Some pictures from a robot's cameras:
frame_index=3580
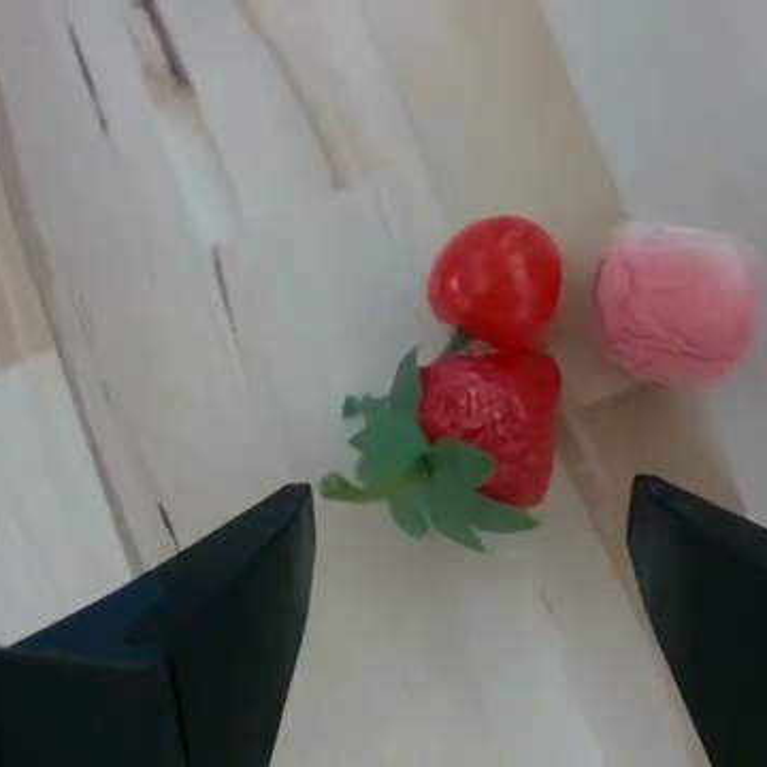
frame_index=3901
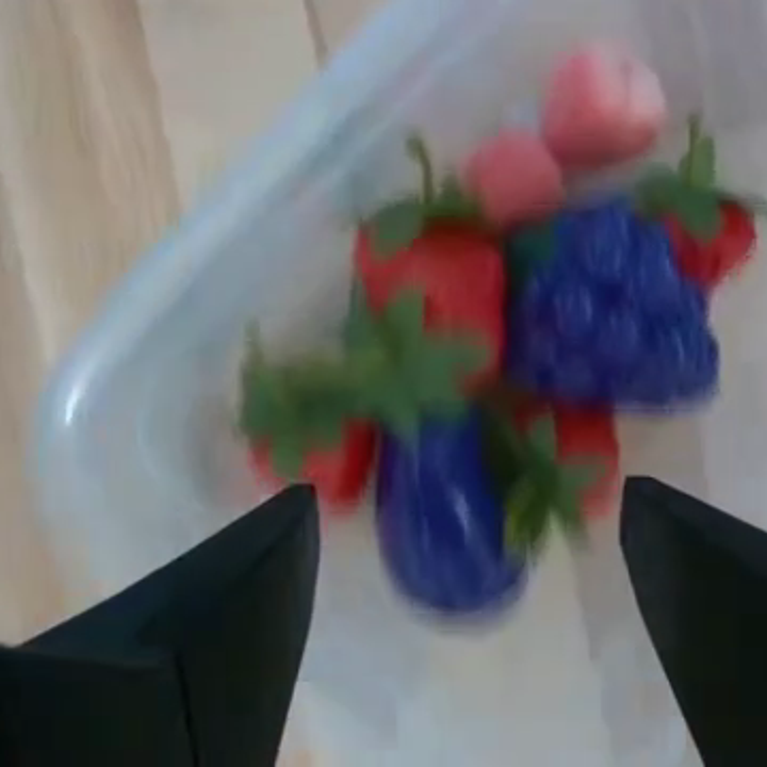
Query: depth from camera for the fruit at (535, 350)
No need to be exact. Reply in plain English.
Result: The estimated depth of the fruit at (535, 350) from the camera is 15cm.
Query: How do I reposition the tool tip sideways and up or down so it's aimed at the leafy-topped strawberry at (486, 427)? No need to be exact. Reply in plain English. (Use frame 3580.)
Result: Depth aside, aligning with the leafy-topped strawberry at (486, 427) needs a move of 0cm right and 1cm up.
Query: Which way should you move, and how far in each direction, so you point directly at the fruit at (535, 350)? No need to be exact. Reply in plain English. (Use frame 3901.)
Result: Aiming the tool tip at the fruit at (535, 350) without moving forward requires 2cm right and 1cm up.
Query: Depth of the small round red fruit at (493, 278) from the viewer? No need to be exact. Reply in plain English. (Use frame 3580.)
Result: Seen from the camera, the small round red fruit at (493, 278) lies at a depth of 12cm.
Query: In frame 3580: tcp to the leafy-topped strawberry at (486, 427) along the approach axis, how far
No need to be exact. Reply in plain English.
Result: Along where the gripper points, the separation between its tips and the leafy-topped strawberry at (486, 427) is 1cm.
